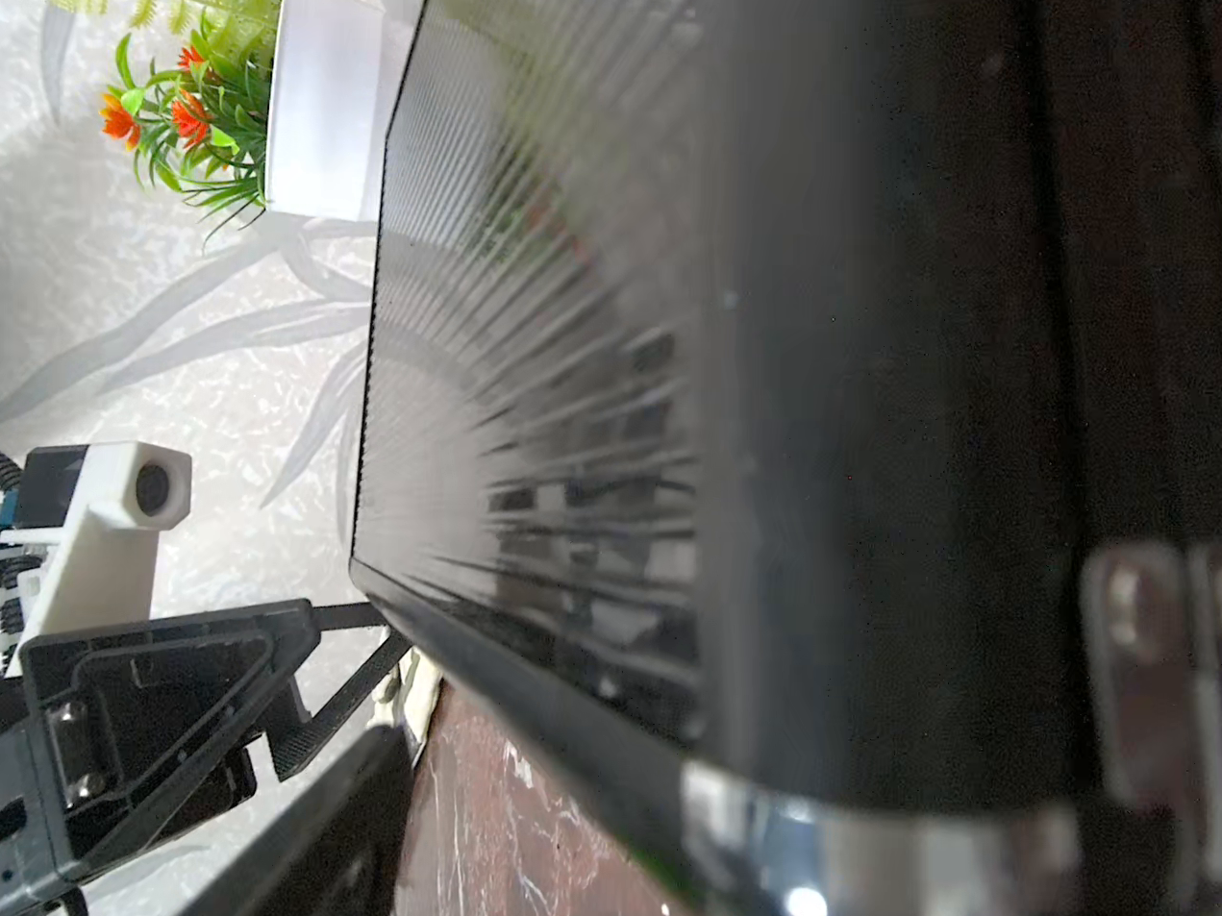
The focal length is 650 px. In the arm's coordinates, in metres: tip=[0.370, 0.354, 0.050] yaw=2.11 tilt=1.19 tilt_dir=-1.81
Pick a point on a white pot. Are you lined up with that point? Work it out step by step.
White pot: pixel (335, 58)
Going straight down, the gripper lands at: (868, 724)
Offset right in the picture ≈ -0.256 m
Offset up in the picture ≈ 0.267 m
Picture right, in the arm's axes = (cos(yaw), sin(yaw)) = (cos(2.11), sin(2.11)) = (-0.513, 0.858)
Picture up, in the arm's axes = (-sin(yaw), cos(yaw)) = (-0.858, -0.513)
Move = offset right × picture right + offset up × picture up = -0.256 × (-0.513, 0.858) + 0.267 × (-0.858, -0.513) = (-0.098, -0.357) m
Target = tip + move = (0.370, 0.354) + (-0.098, -0.357) = (0.272, -0.003) m
Length of the move = √((-0.098)² + (-0.357)²) = 0.370 m
Lined up (within 0.02 m)? 0.370 ≥ 0.02, so no
